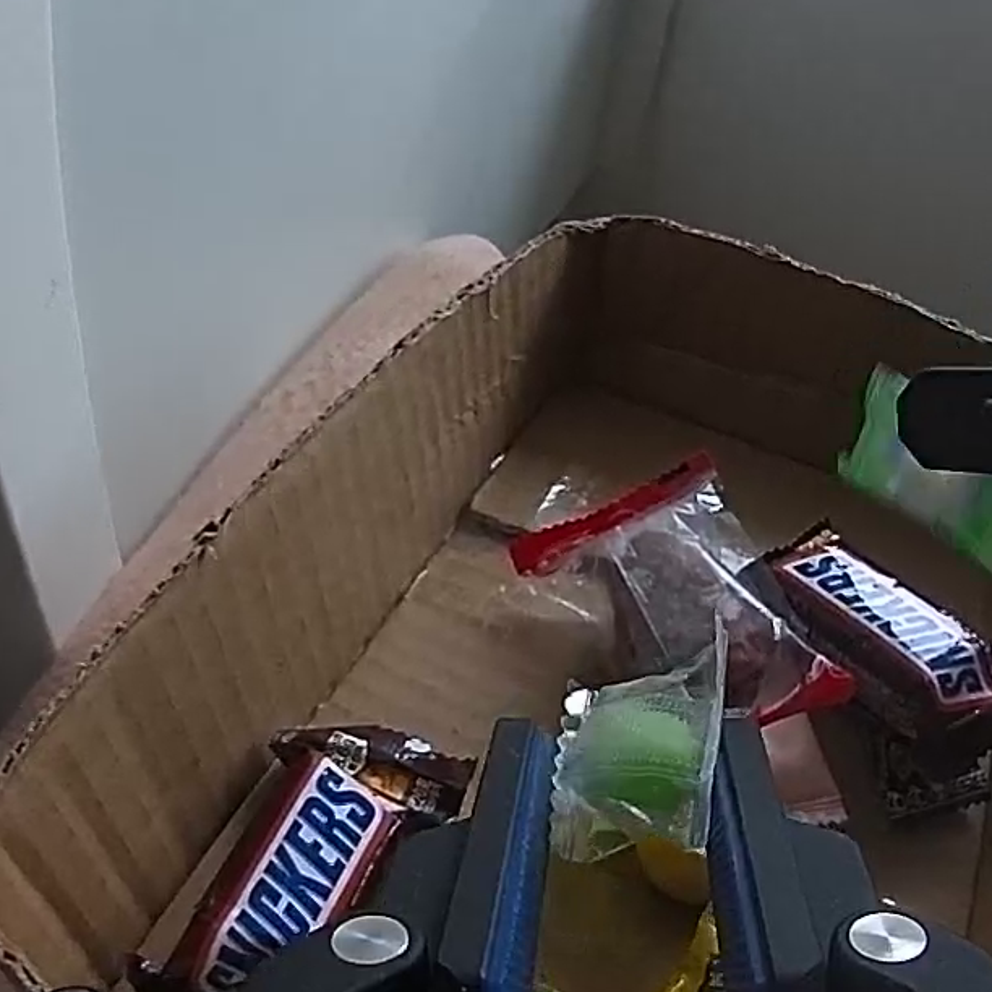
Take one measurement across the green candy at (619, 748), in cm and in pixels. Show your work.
True size ≈ 1.8 cm
Opposite edges: (561, 742), (714, 760)
Size in the image = √((714 − 561)² + (760 − 742)²) = 154 px
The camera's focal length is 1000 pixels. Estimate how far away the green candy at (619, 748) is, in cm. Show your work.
Distance = focal length × true size / size in the image = 1000 × 1.8 / 154 = 11.7 cm
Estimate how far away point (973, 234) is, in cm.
75.2
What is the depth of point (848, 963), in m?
0.076
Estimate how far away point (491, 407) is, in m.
0.273
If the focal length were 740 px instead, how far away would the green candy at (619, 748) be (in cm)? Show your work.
Distance = focal length × true size / size in the image = 740 × 1.8 / 154 = 8.6 cm
